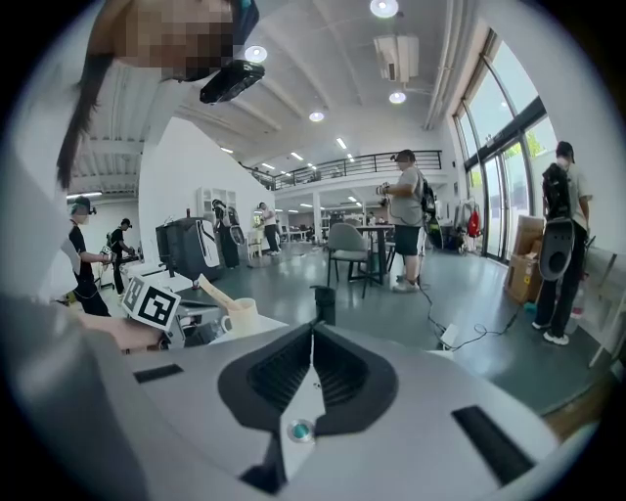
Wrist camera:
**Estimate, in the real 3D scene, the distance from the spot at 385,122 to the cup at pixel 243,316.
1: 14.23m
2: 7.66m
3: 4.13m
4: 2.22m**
2

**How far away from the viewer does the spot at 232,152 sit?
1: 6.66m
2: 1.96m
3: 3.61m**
1

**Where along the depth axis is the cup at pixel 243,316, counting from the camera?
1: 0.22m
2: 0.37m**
2

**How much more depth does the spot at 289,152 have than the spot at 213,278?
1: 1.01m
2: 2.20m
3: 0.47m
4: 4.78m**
4

